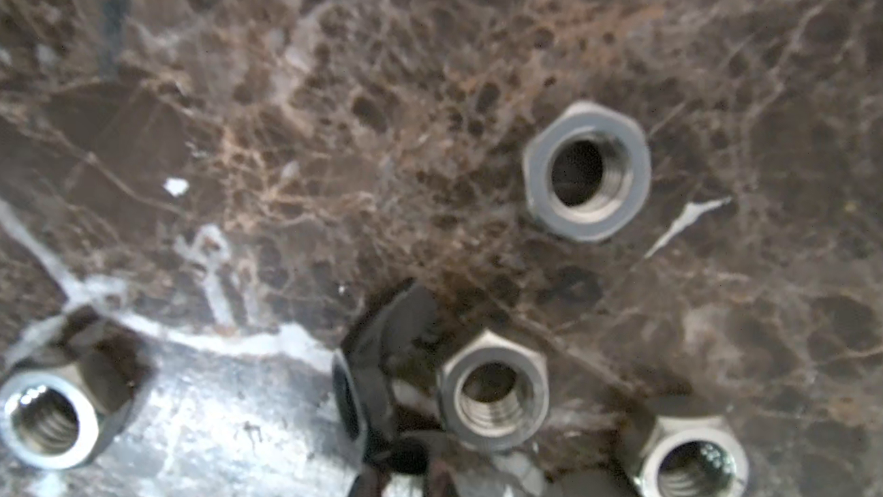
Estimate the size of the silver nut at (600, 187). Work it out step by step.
Actual size ≈ 2.2 cm
Endpoints: (546, 127), (630, 220)
Size in the image = √((630 − 546)² + (220 − 127)²) = 125 px
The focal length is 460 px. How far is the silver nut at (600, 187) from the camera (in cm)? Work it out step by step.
Depth = focal length × actual size / size in the image = 460 × 2.2 / 125 = 8.1 cm
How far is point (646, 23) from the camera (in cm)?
8.5
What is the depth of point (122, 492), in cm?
10.6
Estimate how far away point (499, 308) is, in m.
0.10
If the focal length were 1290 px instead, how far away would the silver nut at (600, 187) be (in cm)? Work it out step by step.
Depth = focal length × actual size / size in the image = 1290 × 2.2 / 125 = 22.7 cm
